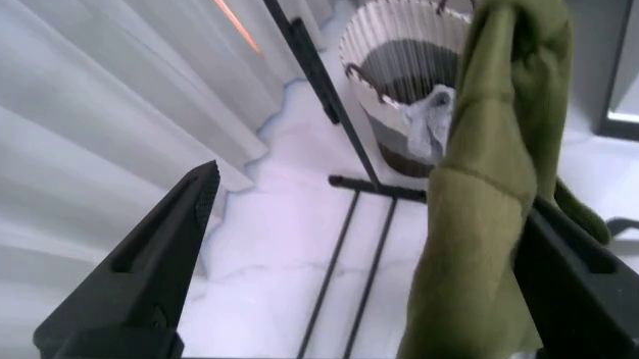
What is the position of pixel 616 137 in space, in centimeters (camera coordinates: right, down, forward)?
(92.3, -13.2, 102.2)

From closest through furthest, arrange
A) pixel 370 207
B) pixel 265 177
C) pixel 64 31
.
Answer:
pixel 64 31
pixel 370 207
pixel 265 177

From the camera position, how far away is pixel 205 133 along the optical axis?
46.90 inches

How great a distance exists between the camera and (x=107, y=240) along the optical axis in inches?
39.45

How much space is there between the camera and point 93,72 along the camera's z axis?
85.6 centimetres

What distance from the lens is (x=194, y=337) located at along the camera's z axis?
1.230 metres

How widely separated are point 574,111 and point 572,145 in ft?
0.423

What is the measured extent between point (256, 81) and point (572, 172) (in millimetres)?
1175

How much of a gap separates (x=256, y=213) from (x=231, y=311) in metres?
0.384

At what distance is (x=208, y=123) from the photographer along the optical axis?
1.206 m

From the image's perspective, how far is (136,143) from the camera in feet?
3.355

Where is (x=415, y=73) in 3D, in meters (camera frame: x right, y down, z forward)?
(0.349, -0.382, 1.199)

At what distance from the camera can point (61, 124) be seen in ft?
2.727

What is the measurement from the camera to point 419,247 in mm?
1084

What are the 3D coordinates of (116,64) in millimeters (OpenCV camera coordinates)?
(-554, -314, 900)

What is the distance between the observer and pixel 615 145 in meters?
1.015

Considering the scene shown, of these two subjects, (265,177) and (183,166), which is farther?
(265,177)

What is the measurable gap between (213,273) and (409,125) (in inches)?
38.11

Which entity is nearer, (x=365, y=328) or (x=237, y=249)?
(x=365, y=328)

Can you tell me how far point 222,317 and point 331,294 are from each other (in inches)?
17.12

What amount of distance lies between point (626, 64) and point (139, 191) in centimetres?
155.7

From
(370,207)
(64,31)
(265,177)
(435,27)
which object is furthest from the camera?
(265,177)

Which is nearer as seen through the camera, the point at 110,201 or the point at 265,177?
the point at 110,201
